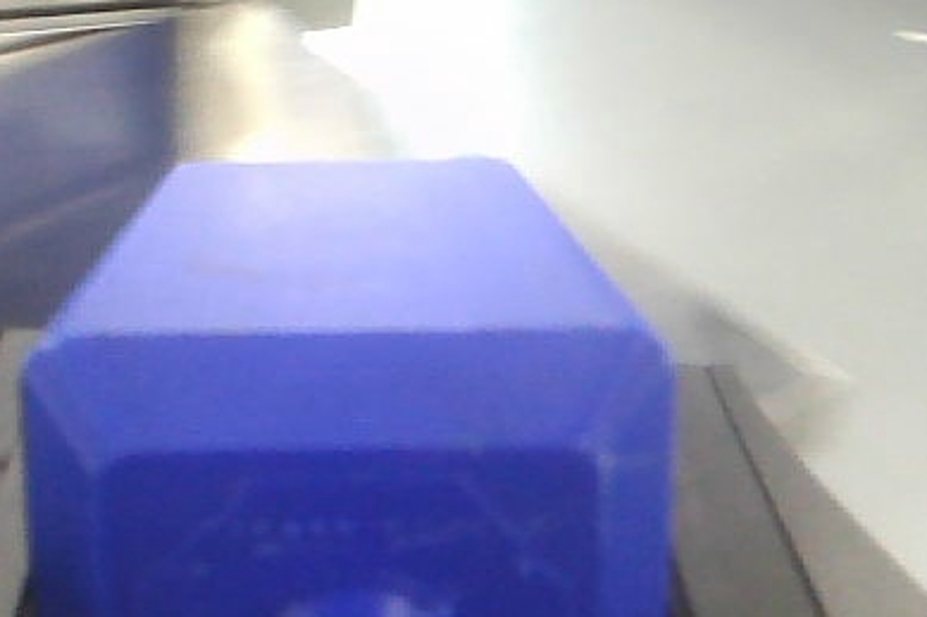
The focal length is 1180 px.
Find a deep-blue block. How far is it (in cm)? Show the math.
Position in the image: (349, 410)
Edge pixels: (29, 478), (668, 478)
Span in the image = 668 - 29 = 639 px
Physical span ~ 4.1 cm
Distance = focal length * physical span / span in the image = 1180 * 4.1 / 639 = 7.6 cm
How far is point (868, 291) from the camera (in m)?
1.77
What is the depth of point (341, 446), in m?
0.07
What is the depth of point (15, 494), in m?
0.09
